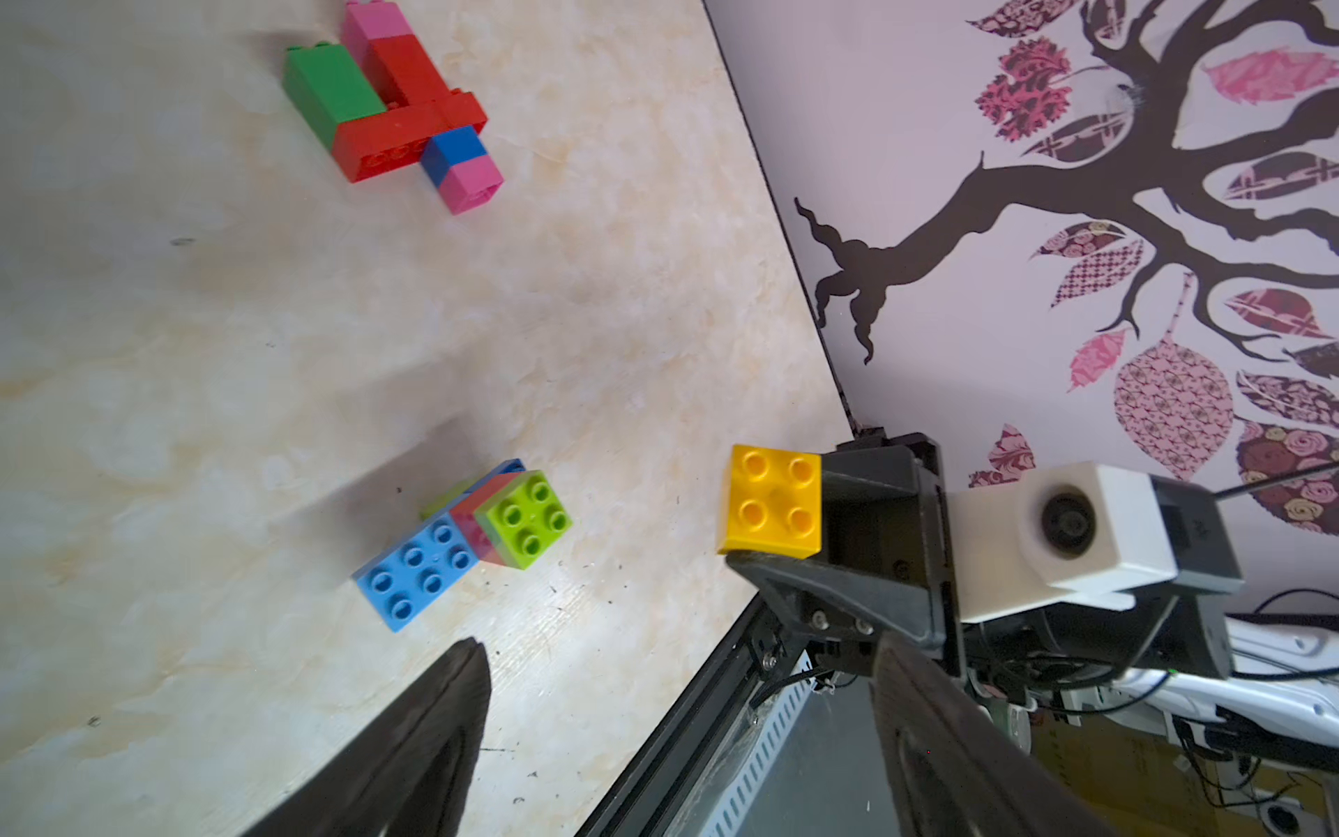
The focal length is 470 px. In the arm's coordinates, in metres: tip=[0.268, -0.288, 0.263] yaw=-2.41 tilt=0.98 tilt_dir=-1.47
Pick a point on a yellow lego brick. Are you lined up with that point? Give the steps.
Yellow lego brick: at (774, 480)
Spot straight below the gripper: (419, 591)
Error right in the image ≈ 0.066 m
Error up in the image ≈ 0.042 m
Image right, in the arm's axes = (cos(yaw), sin(yaw)) = (cos(-2.41), sin(-2.41)) = (-0.744, -0.668)
Image up, in the arm's axes = (-sin(yaw), cos(yaw)) = (0.668, -0.744)
Move = error right × image right + error up × image up = 0.066 × (-0.744, -0.668) + 0.042 × (0.668, -0.744) = (-0.021, -0.075) m
Target = tip + move = (0.268, -0.288) + (-0.021, -0.075) = (0.247, -0.363) m
Distance to move = √((-0.021)² + (-0.075)²) = 0.078 m
Lined up (within 0.02 m)? 0.078 ≥ 0.02, so no
